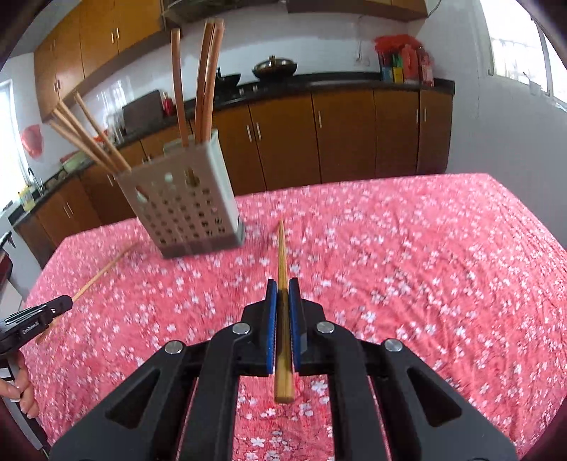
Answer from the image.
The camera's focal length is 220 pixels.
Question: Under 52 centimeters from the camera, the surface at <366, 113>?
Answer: no

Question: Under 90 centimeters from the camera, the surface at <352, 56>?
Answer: no

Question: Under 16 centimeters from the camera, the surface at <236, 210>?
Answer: no

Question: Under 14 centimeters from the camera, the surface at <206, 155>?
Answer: no

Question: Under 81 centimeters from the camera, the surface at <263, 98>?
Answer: no

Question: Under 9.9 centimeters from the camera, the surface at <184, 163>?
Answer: no

